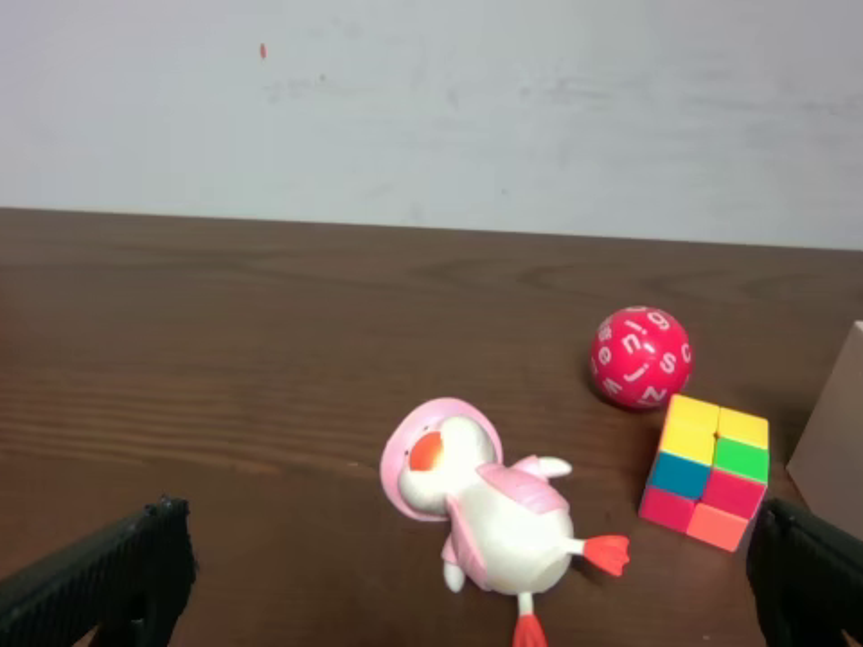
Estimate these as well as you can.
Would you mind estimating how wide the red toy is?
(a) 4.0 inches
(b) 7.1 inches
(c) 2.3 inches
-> (c) 2.3 inches
